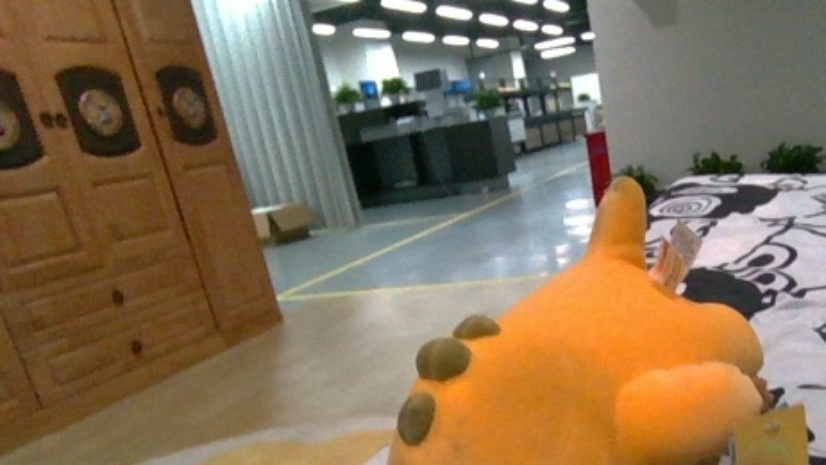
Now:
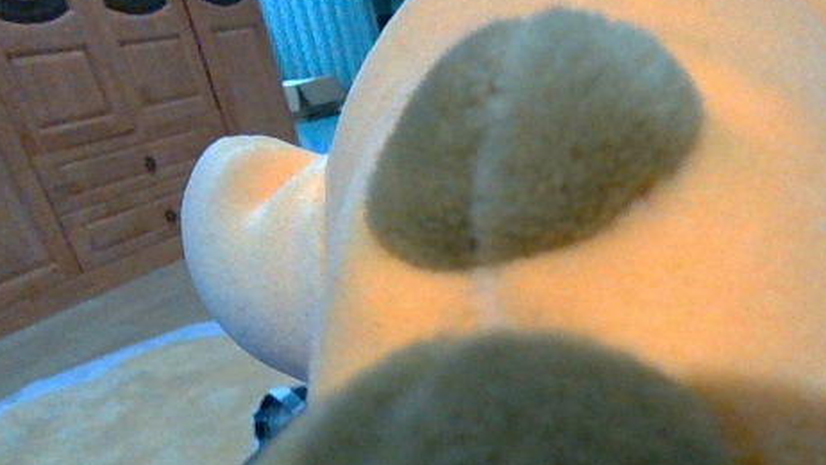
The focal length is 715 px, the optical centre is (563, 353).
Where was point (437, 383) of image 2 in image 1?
out of view
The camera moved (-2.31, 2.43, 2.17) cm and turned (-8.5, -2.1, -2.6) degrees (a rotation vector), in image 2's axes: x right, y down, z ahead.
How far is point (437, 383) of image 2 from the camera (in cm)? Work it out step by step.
Match in image 1: out of view, so can't triangulate
Depth ~ 8.1 cm
